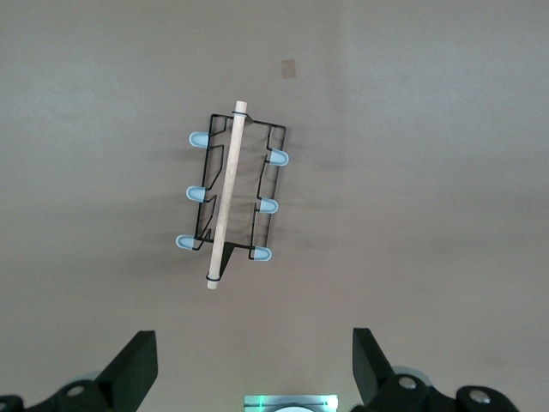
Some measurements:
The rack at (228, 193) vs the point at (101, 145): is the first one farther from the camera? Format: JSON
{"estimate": false}

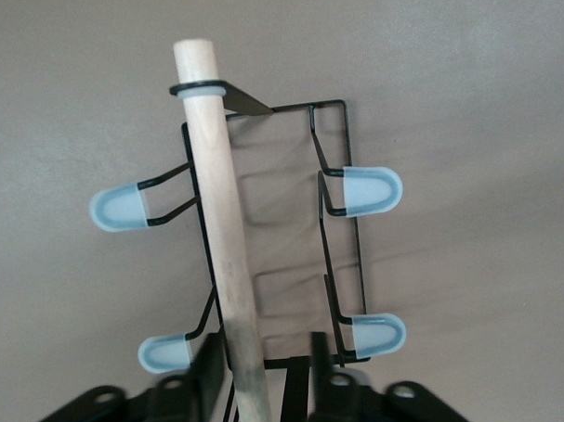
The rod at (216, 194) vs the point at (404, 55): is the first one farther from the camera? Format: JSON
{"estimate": false}

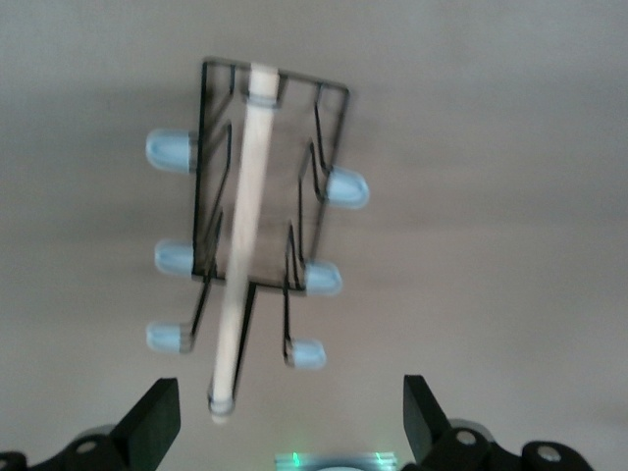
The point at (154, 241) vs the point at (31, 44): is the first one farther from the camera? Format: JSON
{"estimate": true}

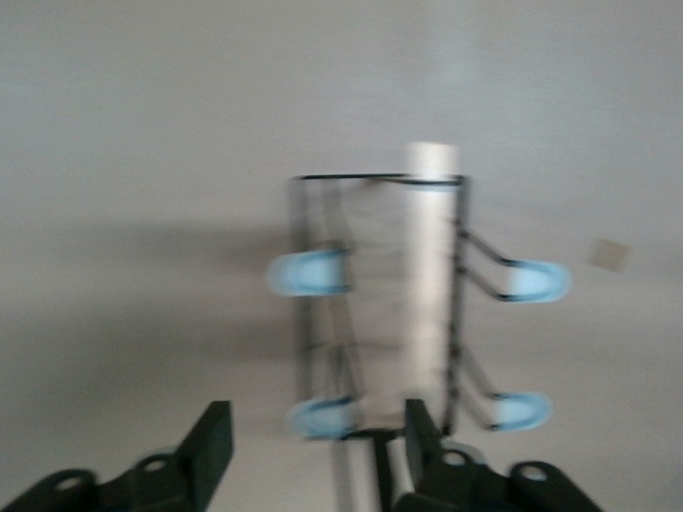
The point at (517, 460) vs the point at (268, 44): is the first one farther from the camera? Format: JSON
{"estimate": true}

